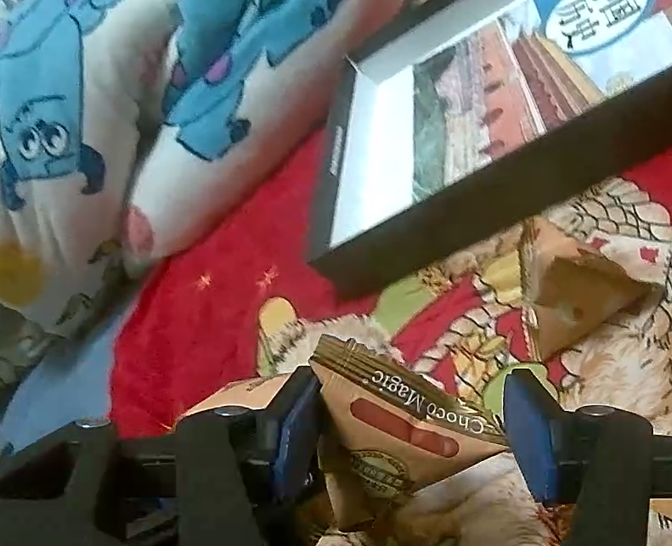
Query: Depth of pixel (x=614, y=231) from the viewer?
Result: About 25.9cm
